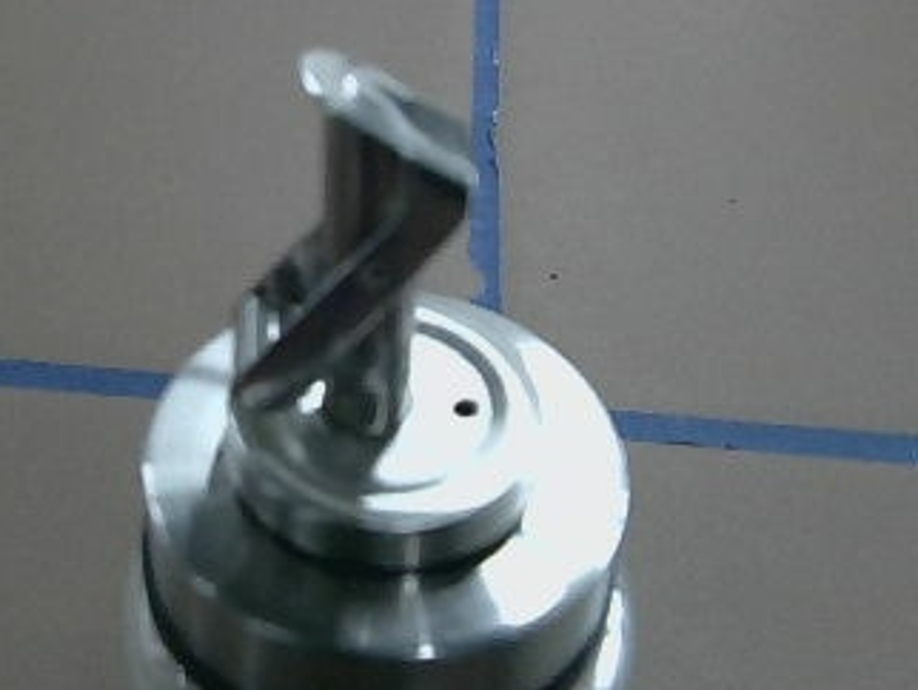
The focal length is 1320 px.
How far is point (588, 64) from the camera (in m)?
0.488
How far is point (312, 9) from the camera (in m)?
0.513
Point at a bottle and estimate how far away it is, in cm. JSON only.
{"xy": [380, 637], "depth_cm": 12.3}
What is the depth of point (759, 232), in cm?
41.8
